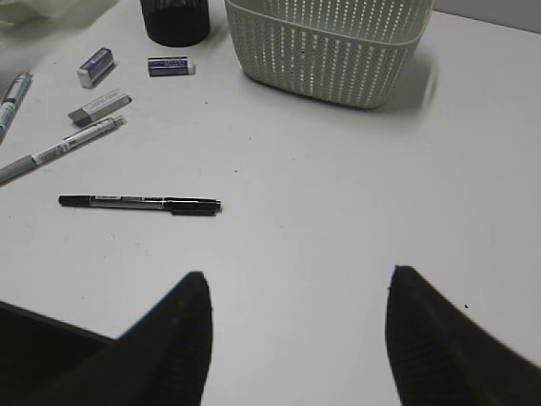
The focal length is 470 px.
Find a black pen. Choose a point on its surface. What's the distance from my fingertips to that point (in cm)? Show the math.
Where the fingertips would meet: pixel (303, 306), depth ≈ 12.1 cm
Black pen: pixel (139, 202), depth ≈ 40.7 cm
Ahead = object depth - fingertip depth = 40.7 - 12.1 = 28.6 cm
Right of the fingertips ≈ -14.5 cm
Down from the fingertips ≈ -3.1 cm
Total distance = √(ahead² + right² + down²) = √(28.6² + (-14.5)² + (-3.1)²) = 32.2 cm
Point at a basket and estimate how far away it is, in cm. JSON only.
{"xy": [323, 45], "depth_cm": 45.0}
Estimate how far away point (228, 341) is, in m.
0.343
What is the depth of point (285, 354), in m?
0.341
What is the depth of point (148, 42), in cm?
55.4
